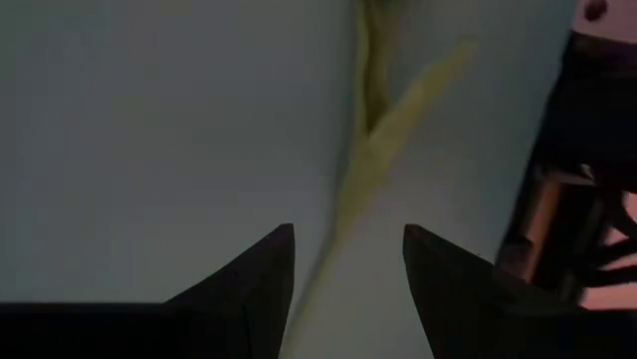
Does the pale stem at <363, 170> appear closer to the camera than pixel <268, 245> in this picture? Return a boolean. false
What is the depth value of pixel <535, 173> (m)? Roughly 0.17 metres from the viewpoint.
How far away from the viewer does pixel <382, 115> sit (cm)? 15 centimetres.
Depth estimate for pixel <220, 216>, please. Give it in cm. Roughly 15 centimetres from the viewpoint.
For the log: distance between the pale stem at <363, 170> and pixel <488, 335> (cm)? Roughly 10 centimetres in a straight line.
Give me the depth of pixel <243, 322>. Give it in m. 0.06 metres from the camera.
